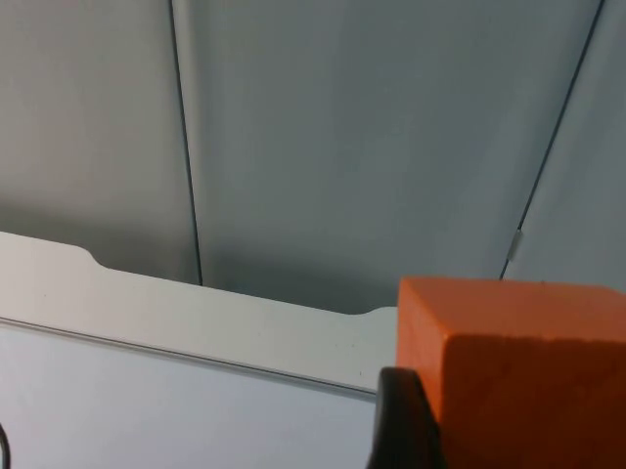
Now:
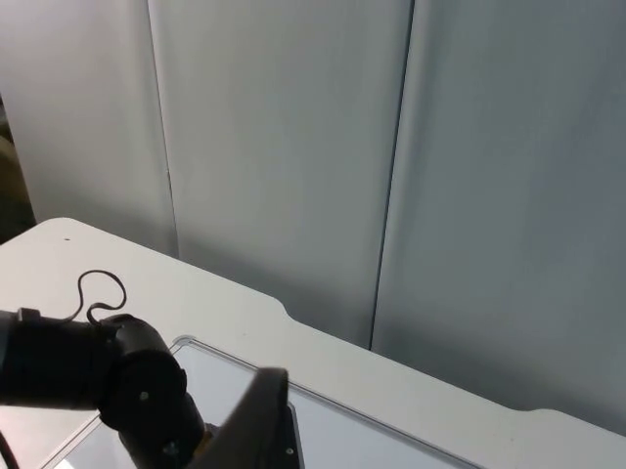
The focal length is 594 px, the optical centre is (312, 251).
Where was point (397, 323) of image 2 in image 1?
[223, 250]
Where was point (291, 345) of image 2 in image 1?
[105, 297]
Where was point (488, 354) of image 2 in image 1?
[320, 264]
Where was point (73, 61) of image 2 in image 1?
out of view
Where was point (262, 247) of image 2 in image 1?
[52, 191]
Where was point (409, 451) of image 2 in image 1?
[248, 383]
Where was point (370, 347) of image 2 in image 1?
[201, 281]
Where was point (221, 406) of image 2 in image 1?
[24, 384]
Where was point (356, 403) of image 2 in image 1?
[186, 344]
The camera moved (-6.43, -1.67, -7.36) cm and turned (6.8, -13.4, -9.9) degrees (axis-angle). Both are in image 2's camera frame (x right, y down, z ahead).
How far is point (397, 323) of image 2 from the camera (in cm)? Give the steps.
Match in image 1: (223, 250)
Lens distortion: small
With the camera's turn undone = (223, 250) rotated by (-6.8, 13.4, 9.9) degrees = (357, 317)
Shift in x = 357 - 397 = -40 px
Pixels from centre = 357 - 312 = 45 px
Depth = (focal length * move right - pixels from centre * move ahead) / shift = (594 * (-6.43) - 45 * (-7.36)) / (-40) = (-3819.42 - (-331.2)) / (-40) = -3488.22 / (-40) = 87.2 cm
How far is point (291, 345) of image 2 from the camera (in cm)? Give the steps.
Match in image 1: (105, 297)
Lens distortion: small
With the camera's turn undone = (105, 297) rotated by (-6.8, 13.4, 9.9) degrees = (239, 341)
Shift in x = 239 - 291 = -52 px
Pixels from centre = 239 - 312 = -73 px
Depth = (focal length * move right - pixels from centre * move ahead) / shift = (594 * (-6.43) - (-73) * (-7.36)) / (-52) = (-3819.42 - 537.28) / (-52) = -4356.7 / (-52) = 83.8 cm
